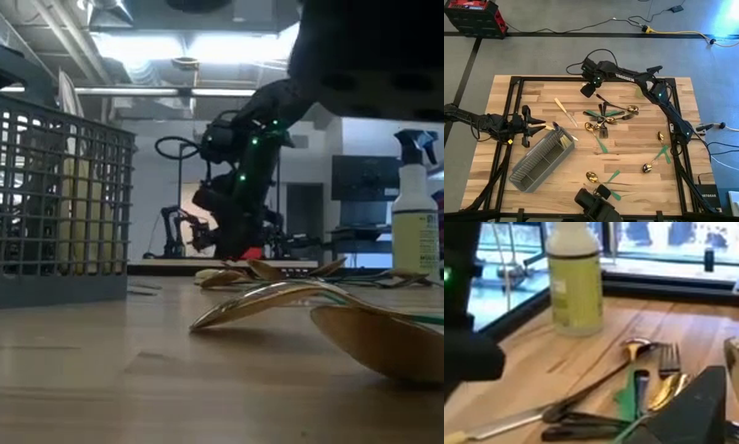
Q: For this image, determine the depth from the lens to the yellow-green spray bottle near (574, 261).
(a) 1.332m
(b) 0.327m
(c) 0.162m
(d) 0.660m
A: (d)
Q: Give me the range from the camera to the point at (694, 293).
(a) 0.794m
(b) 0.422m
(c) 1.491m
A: (a)
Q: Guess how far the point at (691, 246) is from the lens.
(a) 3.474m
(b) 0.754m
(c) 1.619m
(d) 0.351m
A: (a)
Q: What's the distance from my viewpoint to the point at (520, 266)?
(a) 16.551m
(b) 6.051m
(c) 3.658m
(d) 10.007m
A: (c)
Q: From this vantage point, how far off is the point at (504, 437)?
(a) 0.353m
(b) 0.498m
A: (b)
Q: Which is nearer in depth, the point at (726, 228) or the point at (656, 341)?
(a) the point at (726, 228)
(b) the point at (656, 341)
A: (b)
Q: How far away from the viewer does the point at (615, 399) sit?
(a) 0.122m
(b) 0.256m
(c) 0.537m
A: (c)
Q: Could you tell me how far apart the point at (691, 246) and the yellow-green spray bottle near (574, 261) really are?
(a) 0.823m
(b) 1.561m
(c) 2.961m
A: (c)
